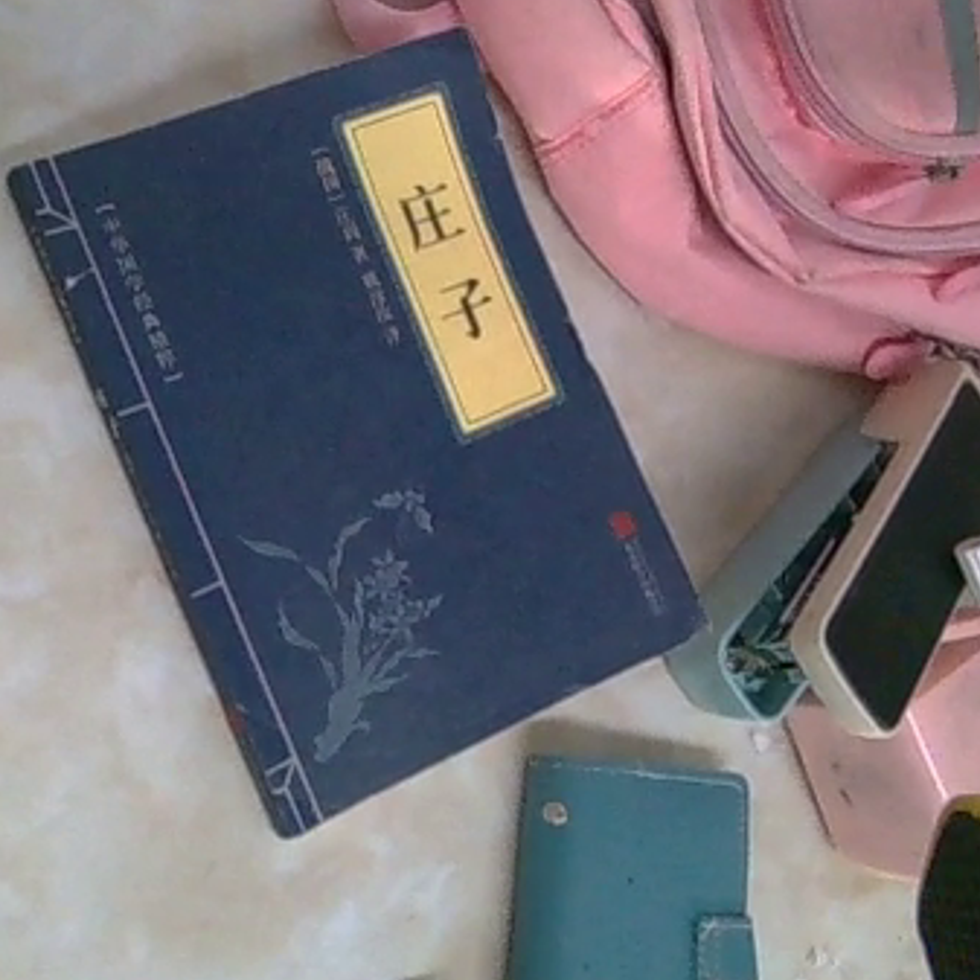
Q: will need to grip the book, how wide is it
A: 13 cm.
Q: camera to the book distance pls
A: 31 cm.
